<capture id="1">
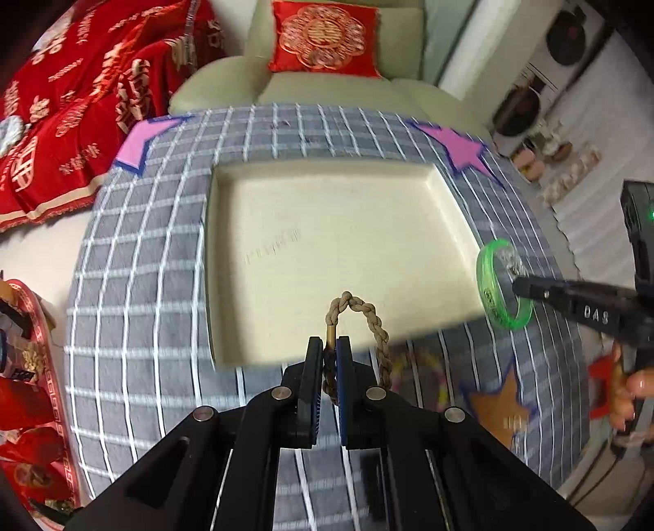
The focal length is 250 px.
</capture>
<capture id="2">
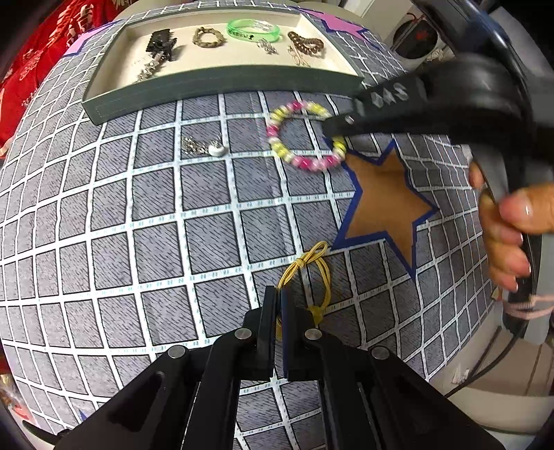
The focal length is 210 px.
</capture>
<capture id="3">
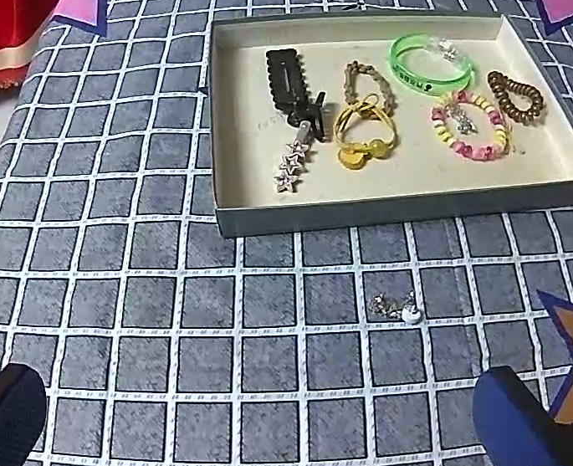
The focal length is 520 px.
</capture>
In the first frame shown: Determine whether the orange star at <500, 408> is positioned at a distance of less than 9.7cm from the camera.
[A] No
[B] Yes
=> A
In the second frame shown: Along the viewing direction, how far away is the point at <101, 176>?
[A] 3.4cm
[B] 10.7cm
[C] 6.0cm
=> B
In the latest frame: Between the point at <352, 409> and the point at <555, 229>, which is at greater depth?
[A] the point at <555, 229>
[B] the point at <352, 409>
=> A
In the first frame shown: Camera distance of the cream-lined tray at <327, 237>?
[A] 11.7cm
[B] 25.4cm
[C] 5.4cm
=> B
